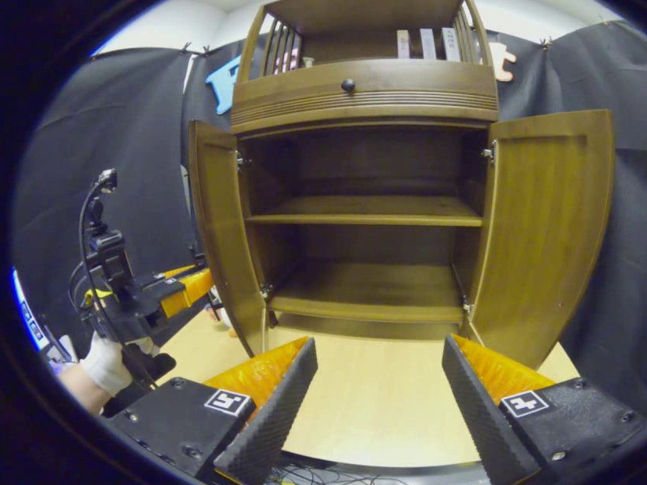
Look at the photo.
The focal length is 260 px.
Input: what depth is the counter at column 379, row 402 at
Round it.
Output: I'd say 42 centimeters.
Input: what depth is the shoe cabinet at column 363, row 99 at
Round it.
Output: I'd say 40 centimeters.
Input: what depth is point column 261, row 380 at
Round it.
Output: I'd say 10 centimeters.
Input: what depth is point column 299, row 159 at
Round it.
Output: I'd say 83 centimeters.
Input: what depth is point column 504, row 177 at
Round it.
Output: I'd say 33 centimeters.
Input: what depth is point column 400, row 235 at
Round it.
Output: I'd say 85 centimeters.
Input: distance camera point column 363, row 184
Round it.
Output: It's roughly 81 centimeters from the lens.
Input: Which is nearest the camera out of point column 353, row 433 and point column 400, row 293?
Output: It's point column 353, row 433.
